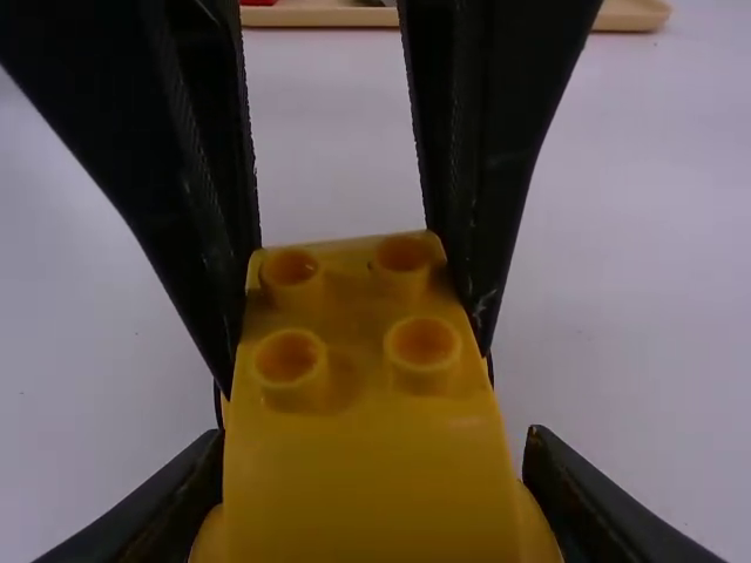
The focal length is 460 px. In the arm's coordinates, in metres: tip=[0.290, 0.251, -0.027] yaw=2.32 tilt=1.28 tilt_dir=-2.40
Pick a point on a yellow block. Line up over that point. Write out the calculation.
Yellow block: at (366, 450)
Where the gripper would land: (380, 455)
Gap right in the picture ~ -0.003 m
Gap up in the picture ~ -0.019 m
Picture right, in the arm's axes = (cos(yaw), sin(yaw)) = (cos(2.32), sin(2.32)) = (-0.681, 0.732)
Picture up, in the arm's axes = (-sin(yaw), cos(yaw)) = (-0.732, -0.681)
Move = gap right * picture right + gap up * picture up = -0.003 * (-0.681, 0.732) + (-0.019) * (-0.732, -0.681) = (0.016, 0.011) m
Target = tip + move = (0.290, 0.251) + (0.016, 0.011) = (0.306, 0.262) m
Length of the move = sqrt(0.016**2 + 0.011**2) = 0.019 m
Lined up already (within 0.02 m)? 0.019 < 0.02, so yes
